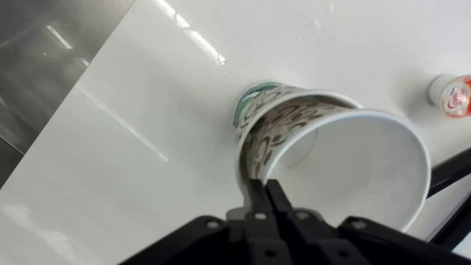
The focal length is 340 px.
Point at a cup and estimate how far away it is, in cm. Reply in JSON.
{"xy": [354, 166], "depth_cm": 22.4}
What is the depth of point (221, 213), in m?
0.354
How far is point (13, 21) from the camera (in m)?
0.467
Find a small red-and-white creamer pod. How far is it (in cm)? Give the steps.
Position in the image: (459, 95)
Endpoints: (459, 76), (459, 118)
Size in pixels = 118 - 76 = 42 px
Real size ~ 3.4 cm
Depth = focal length * real size / size in pixels = 340 * 3.4 / 42 = 27.5 cm
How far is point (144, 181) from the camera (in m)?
0.347
